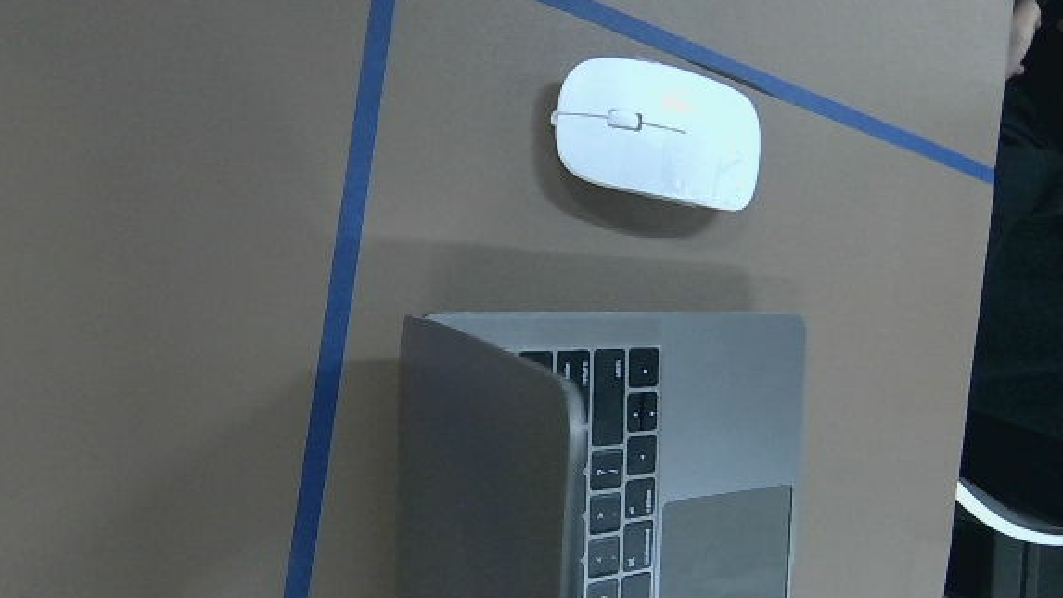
To pick up the white mouse, how wide is it across in cm? 5.8
Range to the white mouse in cm? 38.0
